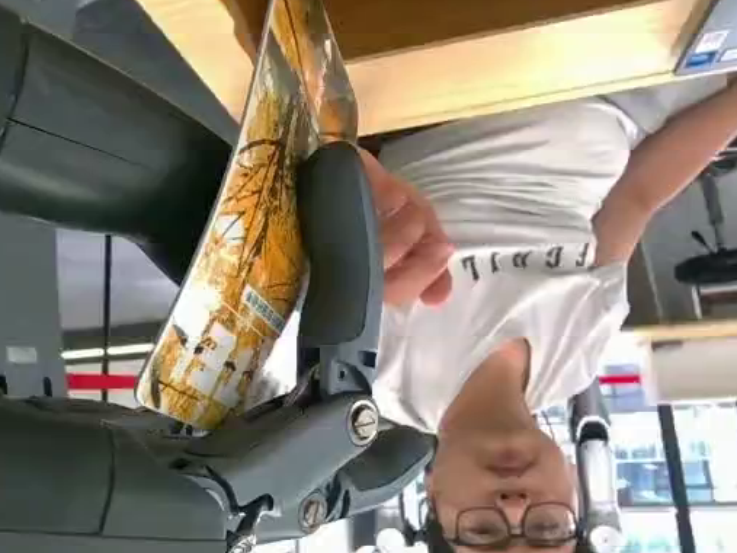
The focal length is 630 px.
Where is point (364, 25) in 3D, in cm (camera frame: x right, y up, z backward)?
(-0.2, 8.7, -22.3)

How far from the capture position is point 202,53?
443 mm

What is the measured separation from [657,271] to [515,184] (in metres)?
1.854

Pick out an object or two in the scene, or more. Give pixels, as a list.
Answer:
- card [253, 233]

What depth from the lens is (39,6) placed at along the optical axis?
1310 mm

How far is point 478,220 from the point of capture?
0.846m

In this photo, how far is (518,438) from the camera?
29.14 inches

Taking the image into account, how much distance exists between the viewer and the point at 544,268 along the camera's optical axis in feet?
2.850

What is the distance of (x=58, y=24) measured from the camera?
4.434 ft

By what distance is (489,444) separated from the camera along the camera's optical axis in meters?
0.743

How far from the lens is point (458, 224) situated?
84.1cm

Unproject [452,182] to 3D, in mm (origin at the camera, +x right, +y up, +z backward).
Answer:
(108, 123, -853)
